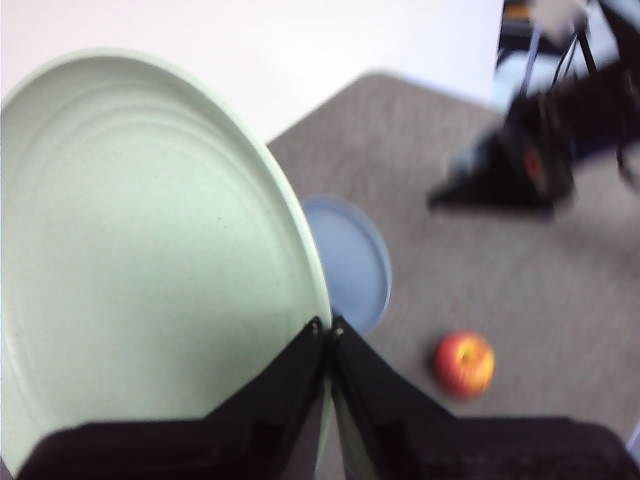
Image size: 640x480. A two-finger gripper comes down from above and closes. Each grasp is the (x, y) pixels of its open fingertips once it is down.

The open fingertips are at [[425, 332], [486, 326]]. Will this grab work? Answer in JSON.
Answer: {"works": false, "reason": "misses"}

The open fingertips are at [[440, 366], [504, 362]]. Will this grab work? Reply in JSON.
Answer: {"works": false, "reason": "finger_hits_object"}

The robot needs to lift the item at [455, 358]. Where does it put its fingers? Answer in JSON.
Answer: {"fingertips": [[427, 357], [498, 379]]}

